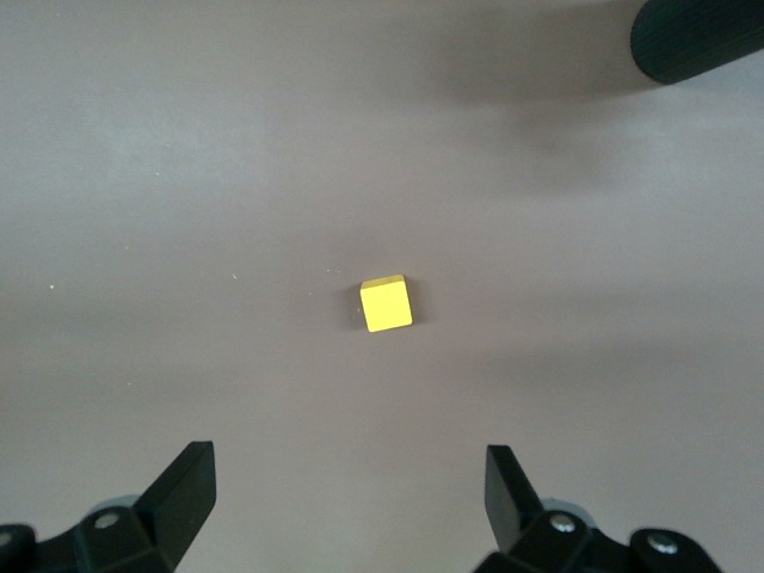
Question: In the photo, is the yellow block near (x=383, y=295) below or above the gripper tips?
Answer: Above

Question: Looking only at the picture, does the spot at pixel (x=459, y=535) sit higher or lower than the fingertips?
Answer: Lower

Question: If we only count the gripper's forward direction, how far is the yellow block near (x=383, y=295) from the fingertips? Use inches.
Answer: 13.4

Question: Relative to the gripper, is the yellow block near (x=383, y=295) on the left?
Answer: Nope

